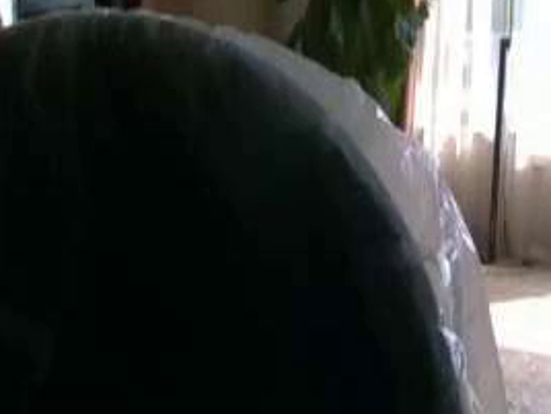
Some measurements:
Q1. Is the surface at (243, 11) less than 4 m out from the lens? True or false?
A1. True

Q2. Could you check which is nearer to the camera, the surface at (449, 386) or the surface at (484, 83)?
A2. surface at (449, 386)

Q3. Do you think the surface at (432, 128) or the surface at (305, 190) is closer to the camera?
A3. surface at (305, 190)

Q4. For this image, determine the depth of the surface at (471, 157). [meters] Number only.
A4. 3.35

